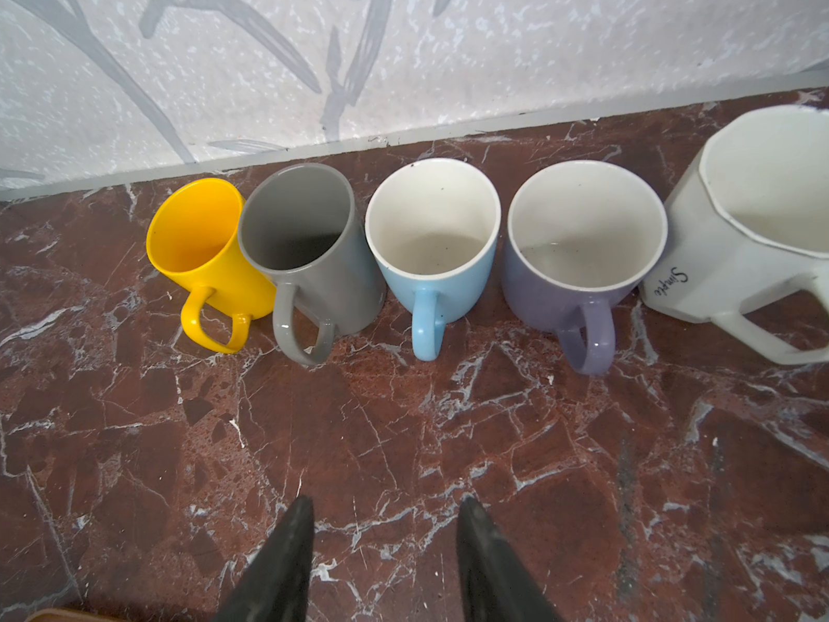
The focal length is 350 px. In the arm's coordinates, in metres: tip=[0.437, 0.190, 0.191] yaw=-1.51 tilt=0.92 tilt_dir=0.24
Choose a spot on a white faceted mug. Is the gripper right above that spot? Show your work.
White faceted mug: at (768, 224)
Going straight down, the gripper lands at: (435, 496)
Error right in the image ≈ 0.222 m
Error up in the image ≈ 0.142 m
Image right, in the arm's axes = (cos(yaw), sin(yaw)) = (cos(-1.51), sin(-1.51)) = (0.061, -0.998)
Image up, in the arm's axes = (-sin(yaw), cos(yaw)) = (0.998, 0.061)
Move = error right × image right + error up × image up = 0.222 × (0.061, -0.998) + 0.142 × (0.998, 0.061) = (0.155, -0.213) m
Goal = tip + move = (0.437, 0.190) + (0.155, -0.213) = (0.592, -0.023) m
Length of the move = √(0.155² + (-0.213)²) = 0.263 m
Lined up (within 0.02 m)? 0.263 ≥ 0.02, so no
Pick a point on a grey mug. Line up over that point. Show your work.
Grey mug: at (310, 241)
Going straight down, the gripper lands at: (435, 496)
Error right in the image ≈ -0.082 m
Error up in the image ≈ 0.174 m
Image right, in the arm's axes = (cos(yaw), sin(yaw)) = (cos(-1.51), sin(-1.51)) = (0.061, -0.998)
Image up, in the arm's axes = (-sin(yaw), cos(yaw)) = (0.998, 0.061)
Move = error right × image right + error up × image up = -0.082 × (0.061, -0.998) + 0.174 × (0.998, 0.061) = (0.169, 0.092) m
Goal = tip + move = (0.437, 0.190) + (0.169, 0.092) = (0.606, 0.282) m
Length of the move = √(0.169² + 0.092²) = 0.192 m
Lined up before the move (within 0.02 m)? 0.192 ≥ 0.02, so no
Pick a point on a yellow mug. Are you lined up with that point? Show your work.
Yellow mug: at (207, 241)
Going straight down, the gripper lands at: (435, 496)
Error right in the image ≈ -0.181 m
Error up in the image ≈ 0.192 m
Image right, in the arm's axes = (cos(yaw), sin(yaw)) = (cos(-1.51), sin(-1.51)) = (0.061, -0.998)
Image up, in the arm's axes = (-sin(yaw), cos(yaw)) = (0.998, 0.061)
Move = error right × image right + error up × image up = -0.181 × (0.061, -0.998) + 0.192 × (0.998, 0.061) = (0.181, 0.192) m
Goal = tip + move = (0.437, 0.190) + (0.181, 0.192) = (0.618, 0.382) m
Length of the move = √(0.181² + 0.192²) = 0.264 m
Lined up (within 0.02 m)? 0.264 ≥ 0.02, so no
